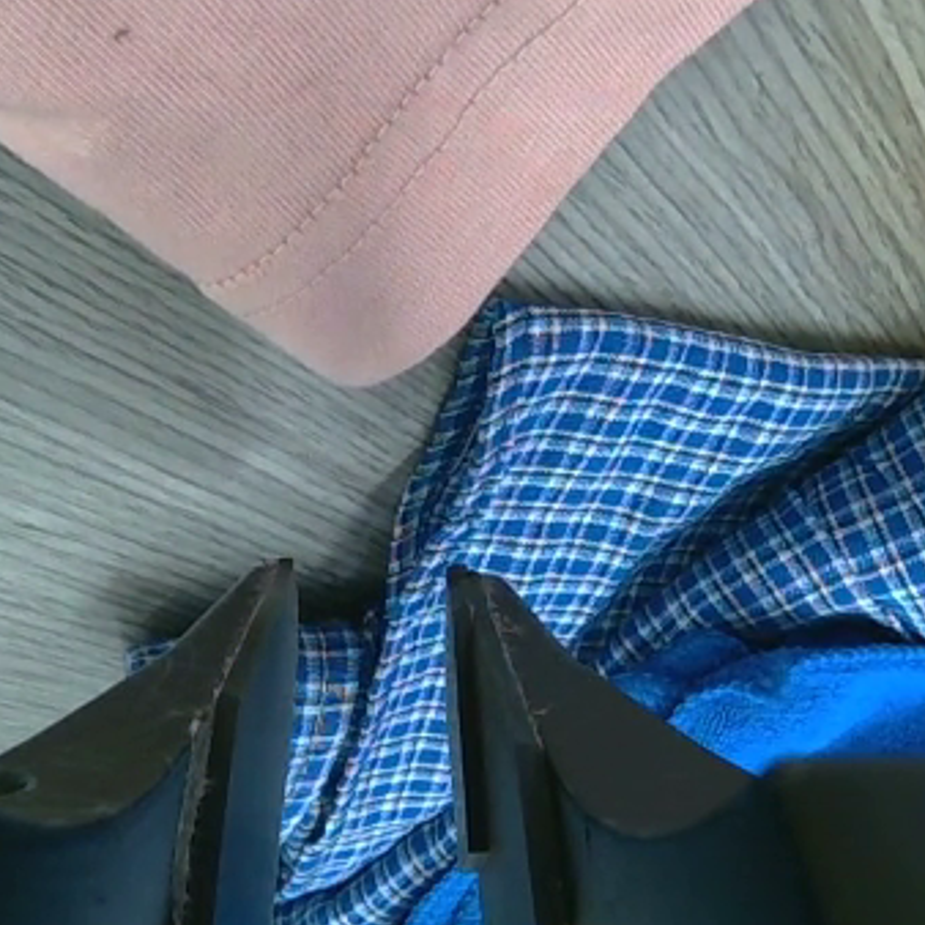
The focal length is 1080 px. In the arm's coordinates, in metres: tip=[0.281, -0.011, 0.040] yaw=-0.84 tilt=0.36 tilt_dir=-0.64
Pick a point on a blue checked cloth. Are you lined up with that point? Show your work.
Blue checked cloth: at (660, 477)
Where the gripper would land: (316, 457)
Error right in the picture ≈ 0.057 m
Error up in the picture ≈ -0.013 m
Picture right, in the arm's axes = (cos(yaw), sin(yaw)) = (cos(-0.84), sin(-0.84)) = (0.667, -0.745)
Picture up, in the arm's axes = (-sin(yaw), cos(yaw)) = (0.745, 0.667)
Move = error right × picture right + error up × picture up = 0.057 × (0.667, -0.745) + (-0.013) × (0.745, 0.667) = (0.028, -0.051) m
New position = tip + move = (0.281, -0.011) + (0.028, -0.051) = (0.309, -0.062) m
Length of the move = √(0.028² + (-0.051)²) = 0.058 m
Lined up (within 0.02 m)? 0.058 ≥ 0.02, so no
